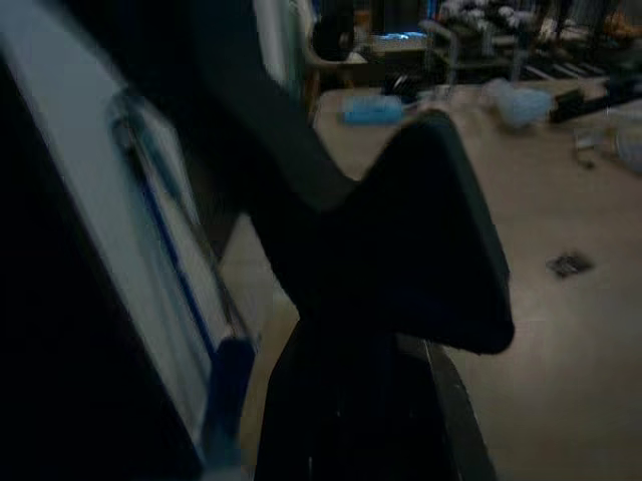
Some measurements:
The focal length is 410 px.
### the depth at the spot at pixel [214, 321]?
1000 mm

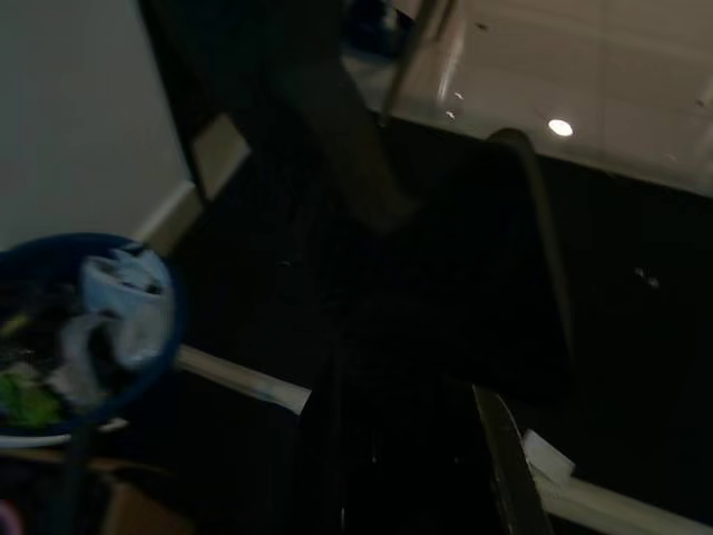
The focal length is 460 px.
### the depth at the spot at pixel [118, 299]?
653 mm

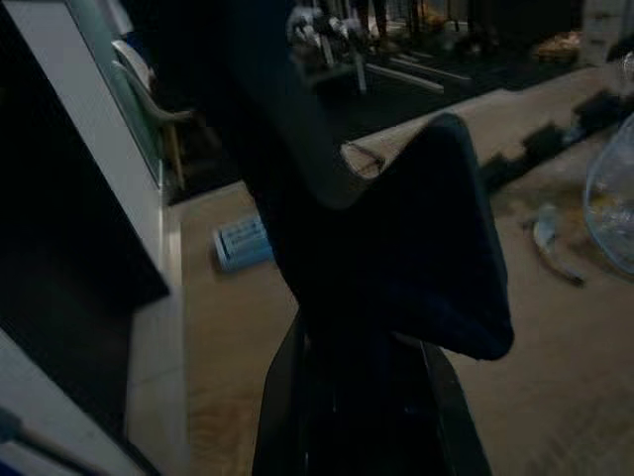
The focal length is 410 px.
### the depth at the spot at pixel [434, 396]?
73 mm

